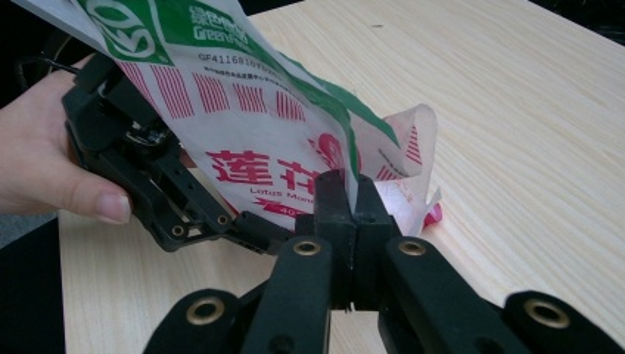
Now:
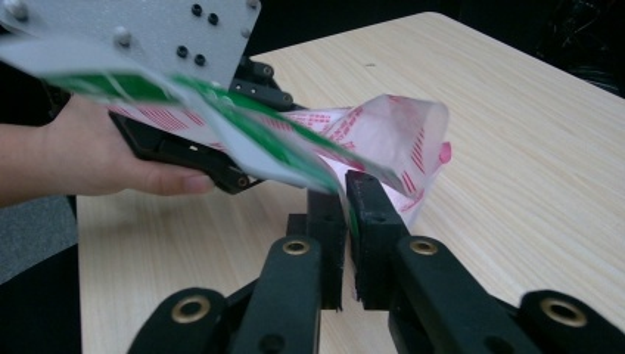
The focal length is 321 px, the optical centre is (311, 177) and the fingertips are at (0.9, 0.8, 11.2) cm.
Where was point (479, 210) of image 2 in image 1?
[497, 191]
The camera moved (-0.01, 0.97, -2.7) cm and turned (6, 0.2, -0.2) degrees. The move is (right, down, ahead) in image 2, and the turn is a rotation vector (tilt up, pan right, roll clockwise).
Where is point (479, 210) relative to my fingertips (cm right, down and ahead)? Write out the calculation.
In image 1: (497, 191)
Lens distortion: small
Corrected for the turn = (497, 191) rotated by (-6, -0.2, 0.2) degrees = (497, 226)
Disparity in x = 497 − 479 = 18 px
Pixels from centre = 497 − 311 = 186 px
Depth = (focal length × move right − pixels from centre × move ahead) ÷ disparity = (321 × (-0.01) − 186 × (-2.7)) ÷ 18 = (-3.21 − (-502.2)) ÷ 18 = 498.99 ÷ 18 = 27.7 cm
Right of the camera ≈ 14.7 cm
Down from the camera ≈ 2.8 cm
From the fingertips = (right, down, depth) − fingertips = (14.7, 2.8, 27.7) − (0.9, 0.8, 11.2) = (13.8, 2.0, 16.5) cm
Between the fingers? no
